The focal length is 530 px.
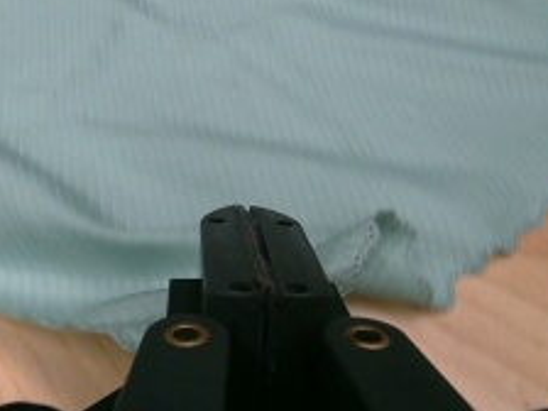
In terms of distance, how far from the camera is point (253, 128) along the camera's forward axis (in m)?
0.168

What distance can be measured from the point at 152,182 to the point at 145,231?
0.054ft

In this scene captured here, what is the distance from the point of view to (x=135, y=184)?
0.498 ft

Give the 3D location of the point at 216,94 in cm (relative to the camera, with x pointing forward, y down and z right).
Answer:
(17.3, -3.6, -1.9)

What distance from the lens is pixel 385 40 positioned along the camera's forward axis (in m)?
0.195

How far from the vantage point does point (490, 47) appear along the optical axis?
0.654 feet

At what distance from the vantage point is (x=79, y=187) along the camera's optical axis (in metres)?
0.149

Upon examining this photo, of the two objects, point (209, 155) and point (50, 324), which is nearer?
point (50, 324)

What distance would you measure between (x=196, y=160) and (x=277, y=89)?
0.039 meters

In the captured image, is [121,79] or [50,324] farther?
[121,79]

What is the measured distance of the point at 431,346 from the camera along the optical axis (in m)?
0.138

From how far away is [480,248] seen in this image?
0.508 feet

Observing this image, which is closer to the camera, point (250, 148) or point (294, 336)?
point (294, 336)

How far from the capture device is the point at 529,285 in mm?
151

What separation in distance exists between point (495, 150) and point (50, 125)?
0.452 ft

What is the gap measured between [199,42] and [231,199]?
6.4 centimetres

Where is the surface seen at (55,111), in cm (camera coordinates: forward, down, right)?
(16.2, -3.0, -7.0)

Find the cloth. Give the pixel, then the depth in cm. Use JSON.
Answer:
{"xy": [174, 89], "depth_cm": 17.2}
